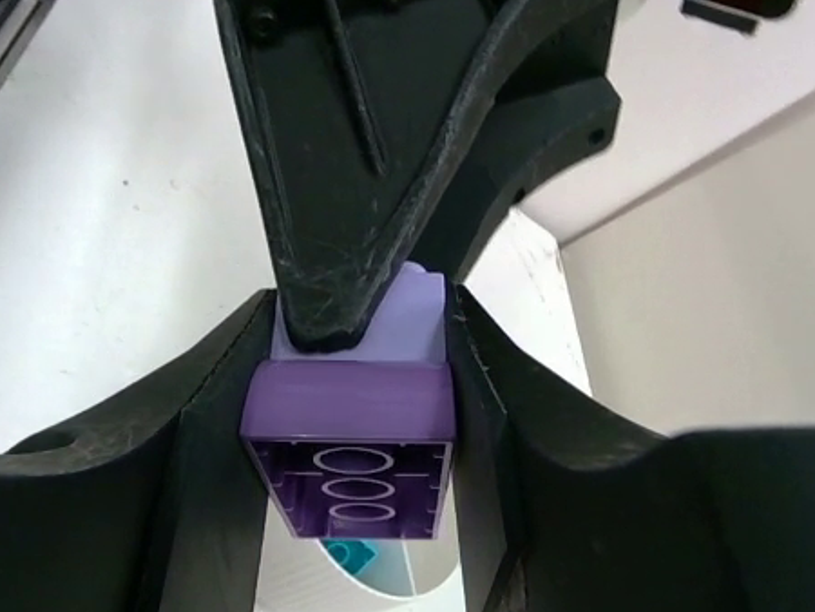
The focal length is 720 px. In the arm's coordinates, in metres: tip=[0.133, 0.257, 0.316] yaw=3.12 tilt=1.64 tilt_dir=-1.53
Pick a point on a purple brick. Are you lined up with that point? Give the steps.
Purple brick: at (346, 433)
Spot straight below the gripper: (364, 305)
Error right in the picture ≈ -0.014 m
Error up in the picture ≈ -0.039 m
Picture right, in the arm's axes = (cos(yaw), sin(yaw)) = (cos(3.12), sin(3.12)) = (-1.000, 0.022)
Picture up, in the arm's axes = (-sin(yaw), cos(yaw)) = (-0.022, -1.000)
Move = error right × picture right + error up × picture up = -0.014 × (-1.000, 0.022) + (-0.039) × (-0.022, -1.000) = (0.015, 0.039) m
Target = tip + move = (0.133, 0.257) + (0.015, 0.039) = (0.148, 0.296) m
Length of the move = √(0.015² + 0.039²) = 0.042 m
Lined up (within 0.02 m)? 0.042 ≥ 0.02, so no
